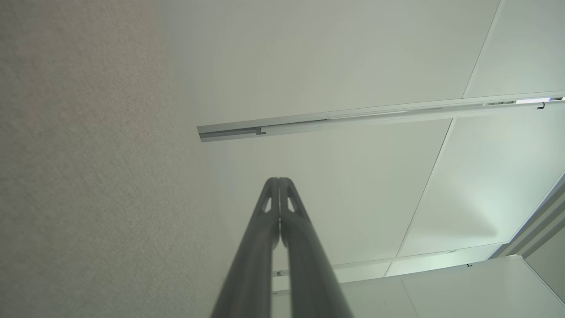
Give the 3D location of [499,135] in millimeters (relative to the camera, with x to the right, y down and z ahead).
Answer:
(791, -118, 761)

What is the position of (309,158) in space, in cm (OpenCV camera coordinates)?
(9.4, -3.4, 77.1)

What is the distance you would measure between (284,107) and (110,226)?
1.833 ft

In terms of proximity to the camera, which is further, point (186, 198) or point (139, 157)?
point (186, 198)

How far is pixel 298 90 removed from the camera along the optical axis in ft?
2.096

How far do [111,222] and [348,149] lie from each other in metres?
0.703

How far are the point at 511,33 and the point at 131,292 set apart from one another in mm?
1007

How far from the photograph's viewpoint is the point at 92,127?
0.175 meters

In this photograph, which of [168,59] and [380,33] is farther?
[380,33]

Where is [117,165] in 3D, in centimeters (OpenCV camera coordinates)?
(-15.6, -0.2, 20.0)

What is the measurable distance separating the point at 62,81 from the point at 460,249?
5.329ft

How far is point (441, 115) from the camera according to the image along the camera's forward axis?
70.3 centimetres

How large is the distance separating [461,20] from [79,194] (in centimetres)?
84.9

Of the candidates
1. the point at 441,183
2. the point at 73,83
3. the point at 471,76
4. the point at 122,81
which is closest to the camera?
the point at 73,83

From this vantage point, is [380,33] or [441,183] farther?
[441,183]

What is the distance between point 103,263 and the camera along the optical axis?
175mm

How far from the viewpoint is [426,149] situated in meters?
0.787

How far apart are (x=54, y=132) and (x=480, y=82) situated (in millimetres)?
957

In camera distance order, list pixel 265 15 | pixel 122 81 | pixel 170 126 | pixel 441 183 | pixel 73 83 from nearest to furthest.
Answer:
1. pixel 73 83
2. pixel 122 81
3. pixel 170 126
4. pixel 265 15
5. pixel 441 183

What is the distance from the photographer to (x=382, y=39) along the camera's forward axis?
1.865ft

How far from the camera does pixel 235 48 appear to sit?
563 millimetres

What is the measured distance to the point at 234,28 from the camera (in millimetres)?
537

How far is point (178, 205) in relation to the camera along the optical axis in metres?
0.309
